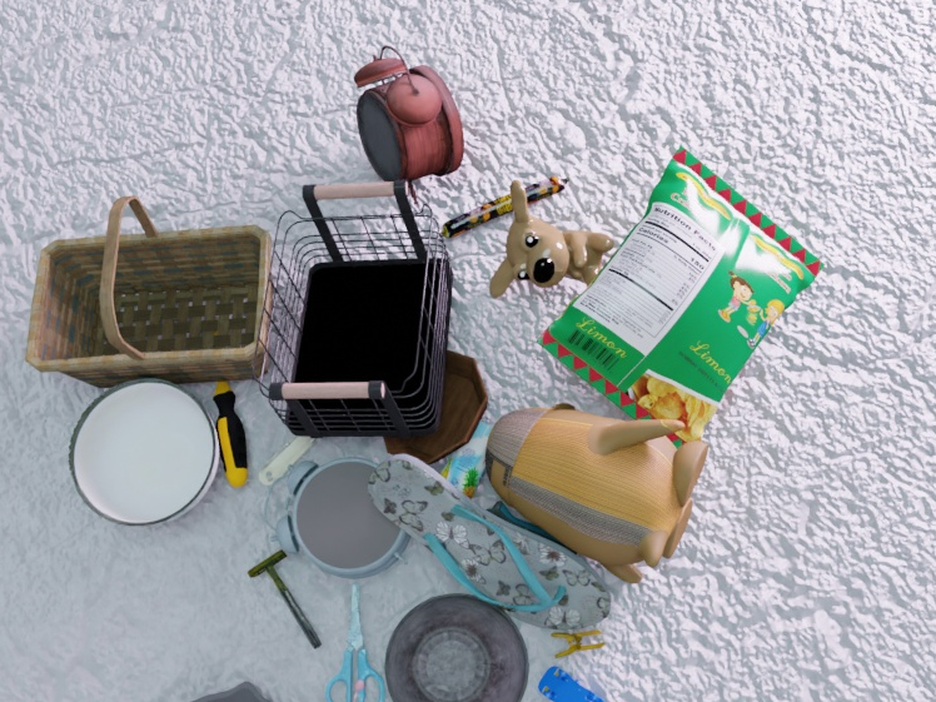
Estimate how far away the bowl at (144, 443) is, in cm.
119.6
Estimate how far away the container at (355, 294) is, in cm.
114.8
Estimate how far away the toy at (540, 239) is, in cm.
119.3
